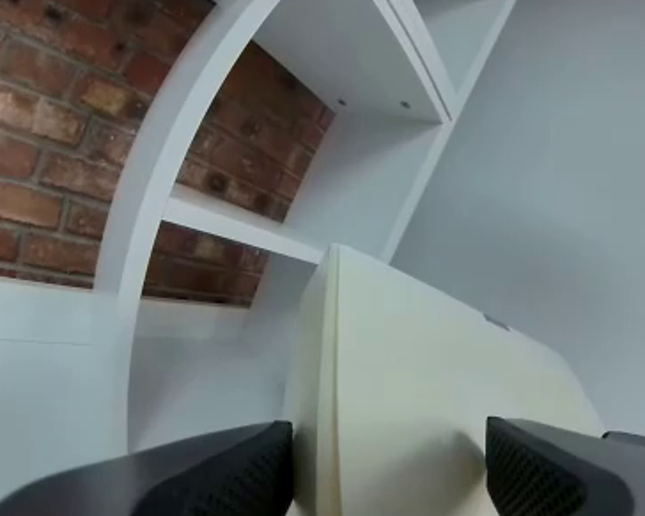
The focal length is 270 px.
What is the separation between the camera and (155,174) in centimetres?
16.0

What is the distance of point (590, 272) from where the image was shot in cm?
38.2

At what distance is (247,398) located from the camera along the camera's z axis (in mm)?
371

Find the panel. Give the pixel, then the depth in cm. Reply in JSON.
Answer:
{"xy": [419, 417], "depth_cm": 7.8}

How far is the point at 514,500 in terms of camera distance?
46 mm

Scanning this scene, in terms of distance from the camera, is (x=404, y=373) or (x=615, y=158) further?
(x=615, y=158)

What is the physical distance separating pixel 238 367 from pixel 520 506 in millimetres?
455

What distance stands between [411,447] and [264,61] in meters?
0.580

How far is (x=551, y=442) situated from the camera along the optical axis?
0.043 meters

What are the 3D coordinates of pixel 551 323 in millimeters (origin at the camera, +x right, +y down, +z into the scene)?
(482, 134, 422)

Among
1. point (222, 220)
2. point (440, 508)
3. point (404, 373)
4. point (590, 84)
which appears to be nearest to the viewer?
point (440, 508)

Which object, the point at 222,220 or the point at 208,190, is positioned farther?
the point at 208,190

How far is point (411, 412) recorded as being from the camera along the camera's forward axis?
0.259 ft

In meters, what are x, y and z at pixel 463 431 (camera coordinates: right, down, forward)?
(0.051, 0.066, 0.079)

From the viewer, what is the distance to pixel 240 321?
1.712 ft

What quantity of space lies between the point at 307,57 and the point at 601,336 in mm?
731

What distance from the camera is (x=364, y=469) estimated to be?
59 millimetres

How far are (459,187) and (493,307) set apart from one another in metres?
0.328
